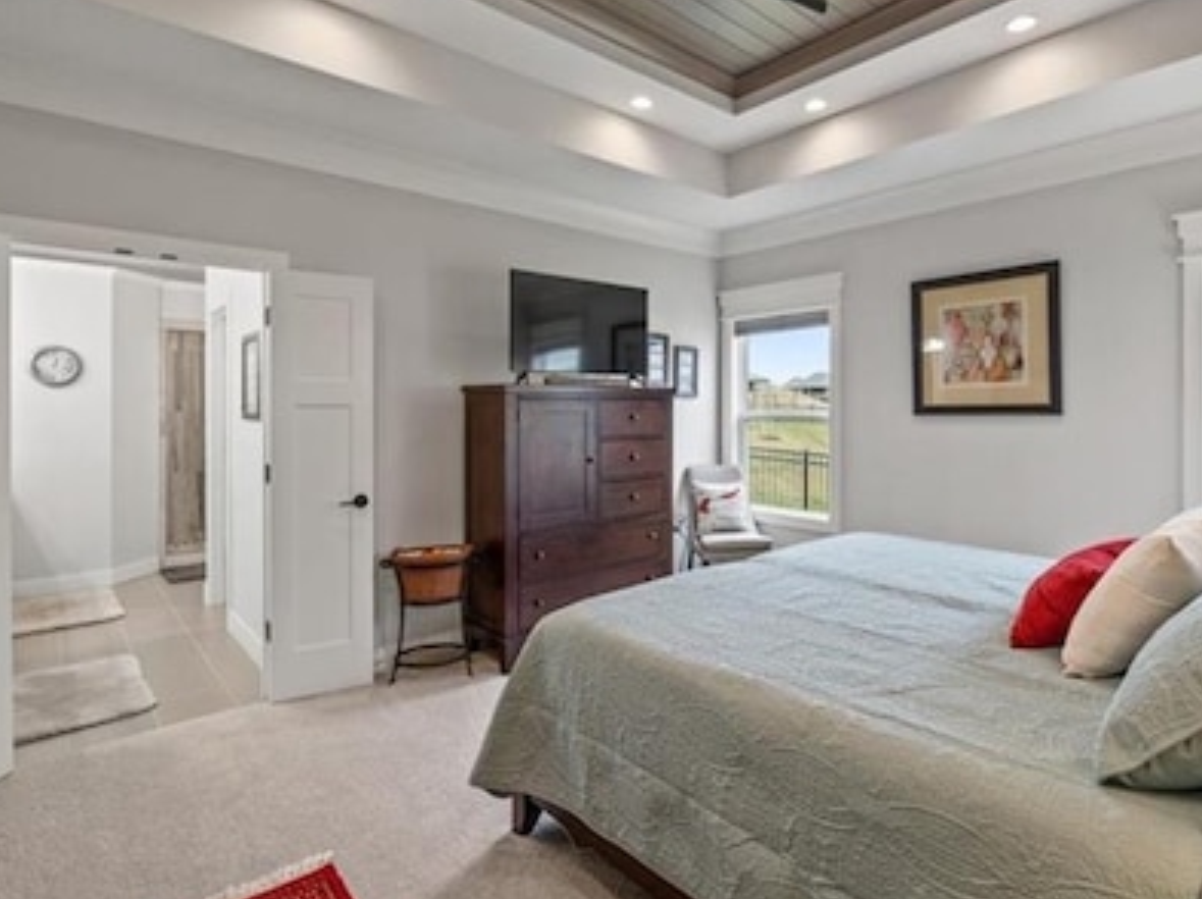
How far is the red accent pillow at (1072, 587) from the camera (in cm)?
206.1
